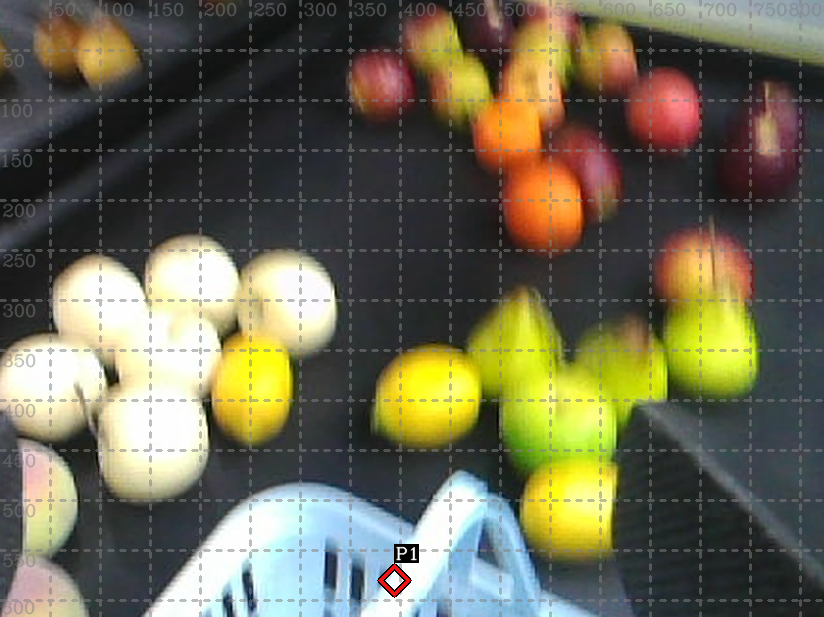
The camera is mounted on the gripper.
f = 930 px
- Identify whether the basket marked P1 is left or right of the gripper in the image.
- Looks like right.
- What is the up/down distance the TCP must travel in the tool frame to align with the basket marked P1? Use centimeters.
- It's 17.7 centimeters down.
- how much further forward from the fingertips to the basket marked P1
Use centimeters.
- About 17.8 centimeters, forward only.
